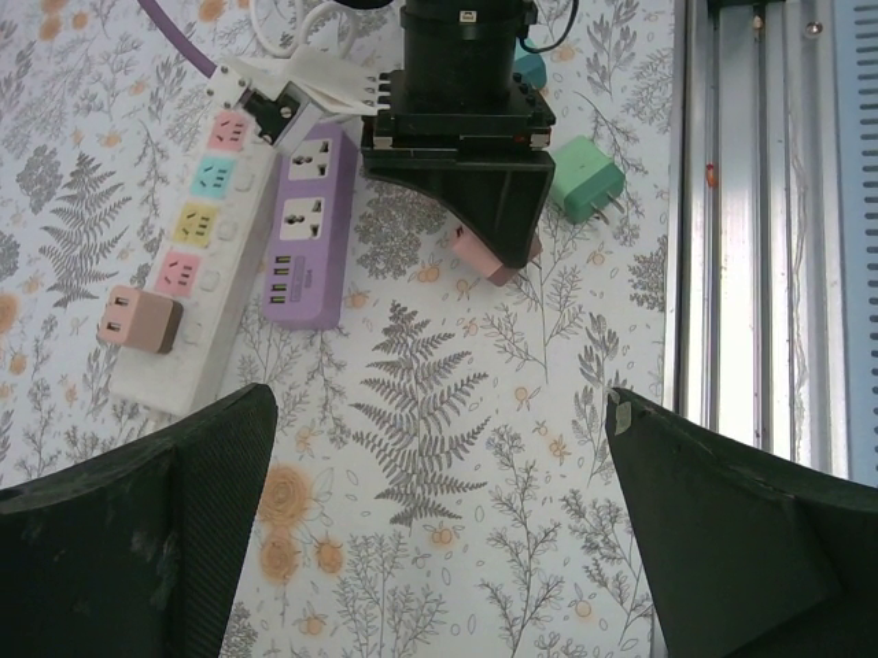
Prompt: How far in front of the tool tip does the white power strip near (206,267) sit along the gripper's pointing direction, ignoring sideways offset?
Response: ~22.0 centimeters

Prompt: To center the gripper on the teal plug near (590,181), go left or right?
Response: right

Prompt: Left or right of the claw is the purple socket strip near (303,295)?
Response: left

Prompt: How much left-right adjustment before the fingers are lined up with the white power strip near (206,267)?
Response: 18.0 centimeters to the left

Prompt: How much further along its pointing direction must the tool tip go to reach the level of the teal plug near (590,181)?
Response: ~22.6 centimeters

